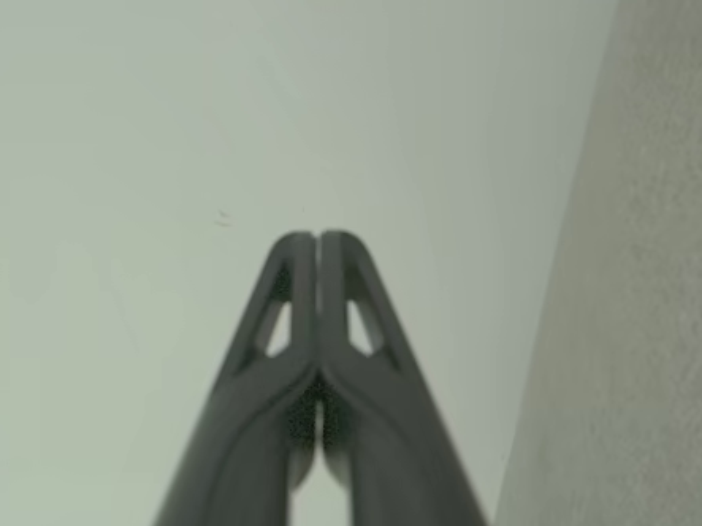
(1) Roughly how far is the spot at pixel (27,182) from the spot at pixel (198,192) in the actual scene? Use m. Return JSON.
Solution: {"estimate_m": 0.154}
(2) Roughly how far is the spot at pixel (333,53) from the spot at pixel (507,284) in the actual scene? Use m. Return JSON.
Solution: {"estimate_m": 0.277}
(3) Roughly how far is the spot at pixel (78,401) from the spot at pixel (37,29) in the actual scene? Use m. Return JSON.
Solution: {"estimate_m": 0.390}
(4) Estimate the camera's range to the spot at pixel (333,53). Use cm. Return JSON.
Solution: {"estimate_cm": 61.5}
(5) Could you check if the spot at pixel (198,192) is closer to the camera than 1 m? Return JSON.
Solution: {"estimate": true}
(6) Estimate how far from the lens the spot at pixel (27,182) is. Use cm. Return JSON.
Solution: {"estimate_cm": 67.8}
